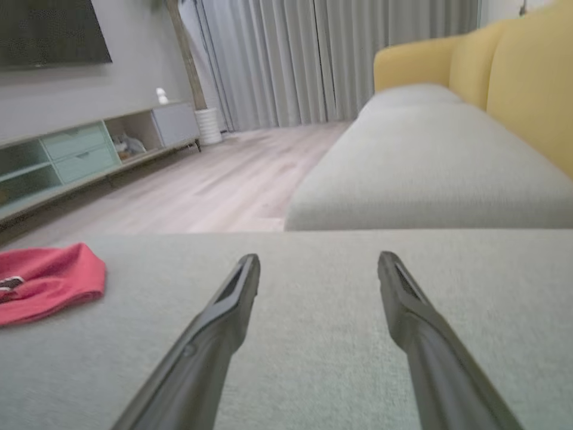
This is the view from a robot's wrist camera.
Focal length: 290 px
how far apart pixel [274, 73] and pixel [283, 23]
I need it in meters. No need to be exact. Digits only.
0.5
how far apart pixel [464, 126] and pixel [370, 136]
I need it in meters. No need to be exact. Digits only.
0.3
how far apart pixel [337, 129] and pixel [122, 268]
I need it in meters. No need to be exact. Digits only.
3.0
Is distance camera to pixel [337, 129] smaller than 2.1 meters?
no
Looking at this photo, what's the depth of pixel [274, 73] in meters? No need to be exact. Digits only.
3.6
Where along the depth axis is pixel [370, 136], counting from the camera in meters? No need to be exact. Digits only.
0.9
Is pixel [282, 49] at less than 7 meters from the camera?
yes
